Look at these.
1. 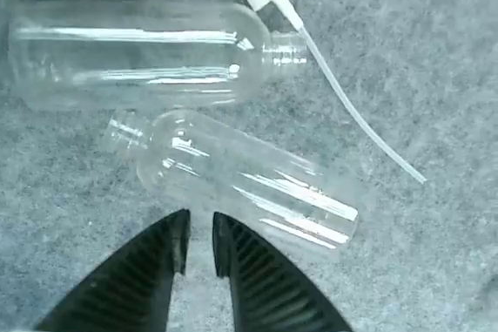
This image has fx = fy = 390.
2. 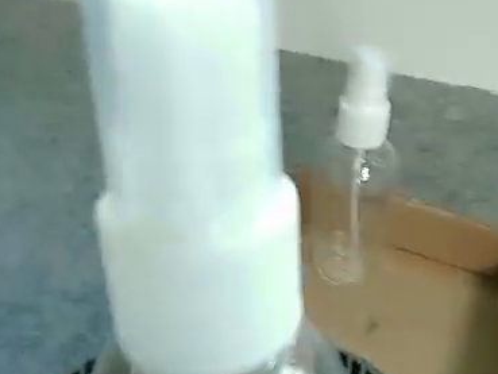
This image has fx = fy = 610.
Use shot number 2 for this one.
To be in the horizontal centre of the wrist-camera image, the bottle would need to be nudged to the left.
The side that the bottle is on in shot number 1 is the left.
